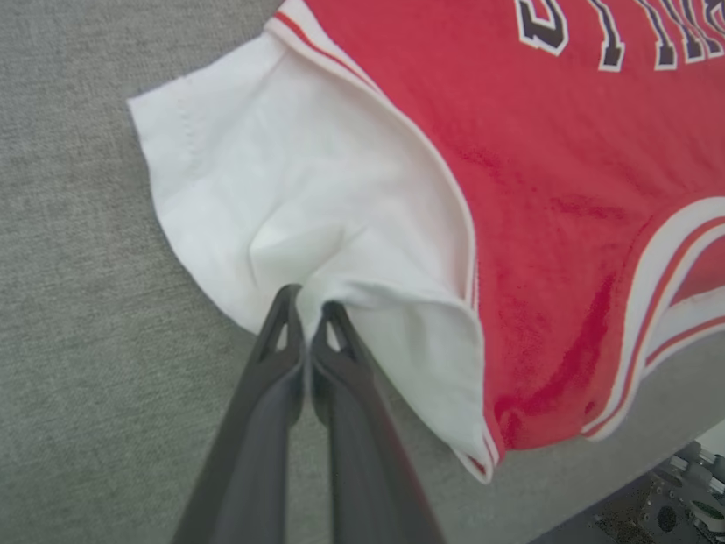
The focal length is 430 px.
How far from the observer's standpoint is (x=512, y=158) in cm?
16.3

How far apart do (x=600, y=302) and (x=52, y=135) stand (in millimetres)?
194

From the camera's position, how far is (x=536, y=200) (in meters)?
0.168

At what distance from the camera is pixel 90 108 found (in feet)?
0.365

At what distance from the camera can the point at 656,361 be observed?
0.649 ft

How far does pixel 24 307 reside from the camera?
0.331 ft

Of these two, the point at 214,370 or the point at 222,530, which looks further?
the point at 214,370

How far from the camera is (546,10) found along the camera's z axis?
0.177 metres

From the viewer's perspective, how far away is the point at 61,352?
0.104 m

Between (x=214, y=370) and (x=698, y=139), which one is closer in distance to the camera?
(x=214, y=370)

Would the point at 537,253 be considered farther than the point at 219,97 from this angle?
Yes

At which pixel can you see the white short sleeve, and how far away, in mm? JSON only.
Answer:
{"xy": [290, 196], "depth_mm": 130}

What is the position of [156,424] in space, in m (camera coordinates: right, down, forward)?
(-0.059, 0.044, 0.114)

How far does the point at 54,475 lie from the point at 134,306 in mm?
51

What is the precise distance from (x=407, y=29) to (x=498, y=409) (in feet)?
0.443

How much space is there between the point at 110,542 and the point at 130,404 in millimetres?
40

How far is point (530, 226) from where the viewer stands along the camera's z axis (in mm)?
167

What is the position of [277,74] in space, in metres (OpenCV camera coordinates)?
(-0.027, -0.062, 0.130)
